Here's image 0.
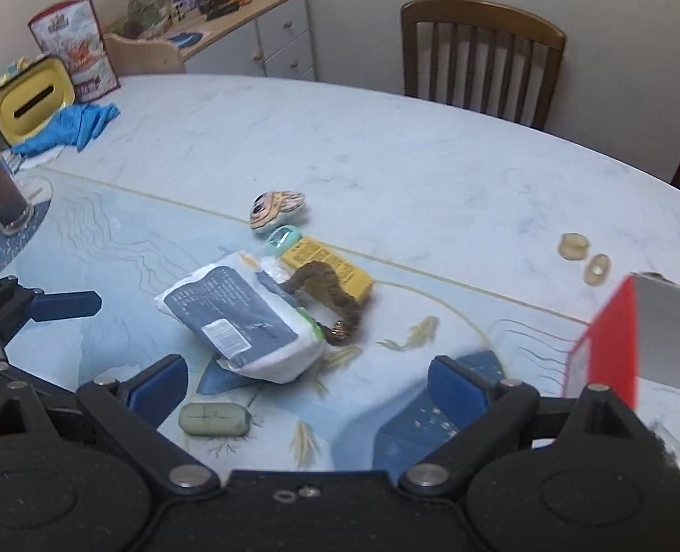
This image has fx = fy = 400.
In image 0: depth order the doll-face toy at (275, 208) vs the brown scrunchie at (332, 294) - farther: doll-face toy
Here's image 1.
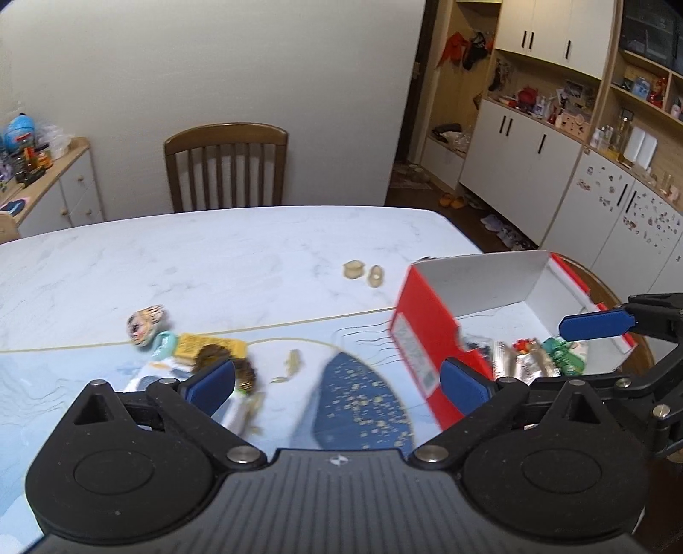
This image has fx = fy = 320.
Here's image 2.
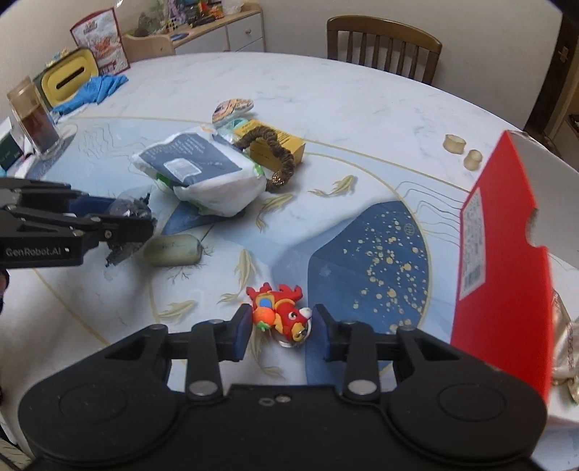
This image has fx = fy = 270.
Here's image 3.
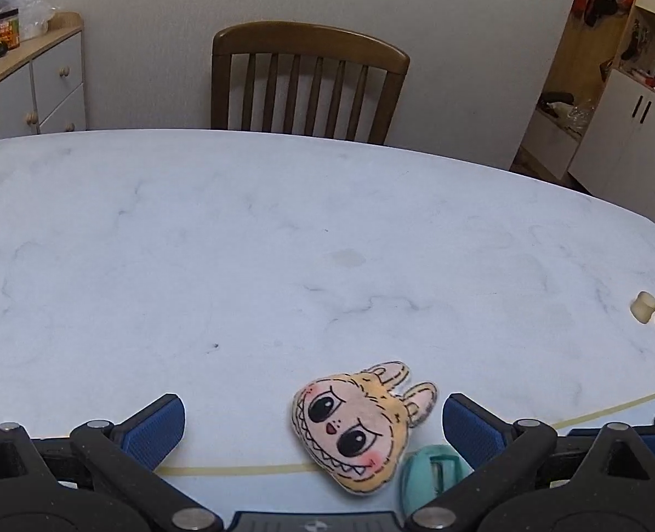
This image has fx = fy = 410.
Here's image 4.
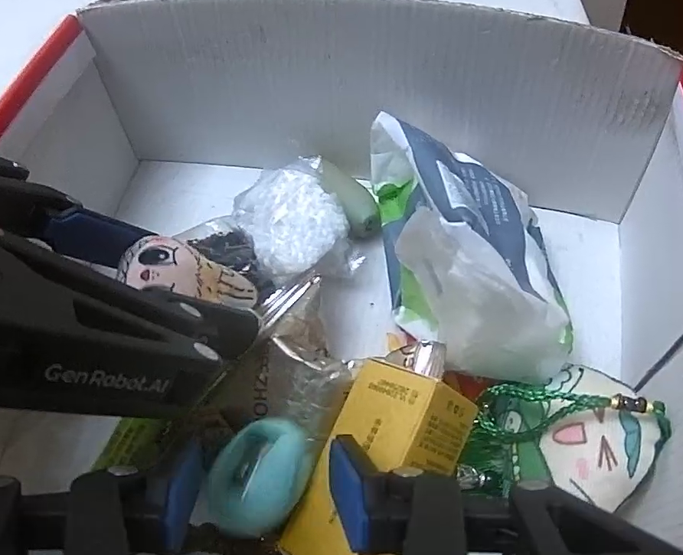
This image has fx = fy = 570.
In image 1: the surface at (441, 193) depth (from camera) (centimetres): 277.3
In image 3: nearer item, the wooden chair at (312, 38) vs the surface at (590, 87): wooden chair at (312, 38)
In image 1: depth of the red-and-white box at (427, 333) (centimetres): 32.0
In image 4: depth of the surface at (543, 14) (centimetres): 38.9
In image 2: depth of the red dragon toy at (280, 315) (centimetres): 14.4
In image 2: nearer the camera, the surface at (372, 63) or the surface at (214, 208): surface at (214, 208)
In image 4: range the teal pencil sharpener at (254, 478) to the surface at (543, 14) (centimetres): 39.4
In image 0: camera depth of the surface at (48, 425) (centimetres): 6.1
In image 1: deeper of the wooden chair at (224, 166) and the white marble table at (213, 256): wooden chair
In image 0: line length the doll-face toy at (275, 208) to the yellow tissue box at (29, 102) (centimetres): 59.9
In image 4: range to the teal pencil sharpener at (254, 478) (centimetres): 16.3
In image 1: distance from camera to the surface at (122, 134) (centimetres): 88.6
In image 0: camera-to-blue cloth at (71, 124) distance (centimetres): 54.9
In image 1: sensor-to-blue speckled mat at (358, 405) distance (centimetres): 32.1
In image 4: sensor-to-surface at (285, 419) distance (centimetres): 19.1
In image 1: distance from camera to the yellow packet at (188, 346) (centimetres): 30.8
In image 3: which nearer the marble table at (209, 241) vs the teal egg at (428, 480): teal egg
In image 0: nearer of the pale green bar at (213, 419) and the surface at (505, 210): pale green bar at (213, 419)
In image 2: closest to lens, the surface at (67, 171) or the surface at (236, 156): surface at (236, 156)
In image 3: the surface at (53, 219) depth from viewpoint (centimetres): 23.8
